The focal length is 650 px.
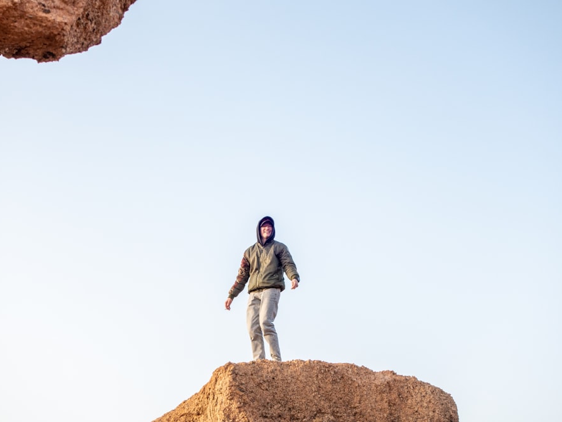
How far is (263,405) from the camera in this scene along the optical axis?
6.03m

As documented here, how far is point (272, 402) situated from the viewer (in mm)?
6141

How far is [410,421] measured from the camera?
6.45m

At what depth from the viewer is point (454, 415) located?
666cm

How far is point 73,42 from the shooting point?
489 cm

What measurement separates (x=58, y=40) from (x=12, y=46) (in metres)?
0.37

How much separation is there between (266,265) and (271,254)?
0.53ft

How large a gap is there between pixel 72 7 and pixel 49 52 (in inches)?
15.8

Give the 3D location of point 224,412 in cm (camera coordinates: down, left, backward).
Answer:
(183, 51, -592)

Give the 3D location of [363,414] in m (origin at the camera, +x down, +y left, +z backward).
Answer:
(2.00, -0.81, -6.41)

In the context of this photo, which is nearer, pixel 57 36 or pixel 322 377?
pixel 57 36

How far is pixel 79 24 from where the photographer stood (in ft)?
16.0

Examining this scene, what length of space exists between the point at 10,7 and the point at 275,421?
406cm

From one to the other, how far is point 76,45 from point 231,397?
330cm

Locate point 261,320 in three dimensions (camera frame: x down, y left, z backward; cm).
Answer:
(134, 24, -794)

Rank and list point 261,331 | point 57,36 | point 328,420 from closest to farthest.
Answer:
point 57,36, point 328,420, point 261,331

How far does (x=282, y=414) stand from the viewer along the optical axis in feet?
20.0

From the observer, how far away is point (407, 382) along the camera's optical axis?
6.83 meters

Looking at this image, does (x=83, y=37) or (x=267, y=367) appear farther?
(x=267, y=367)

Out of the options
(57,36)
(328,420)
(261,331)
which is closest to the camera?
(57,36)

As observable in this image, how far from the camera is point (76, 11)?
15.4ft

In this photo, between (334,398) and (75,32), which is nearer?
(75,32)

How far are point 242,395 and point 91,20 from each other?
3.46 m
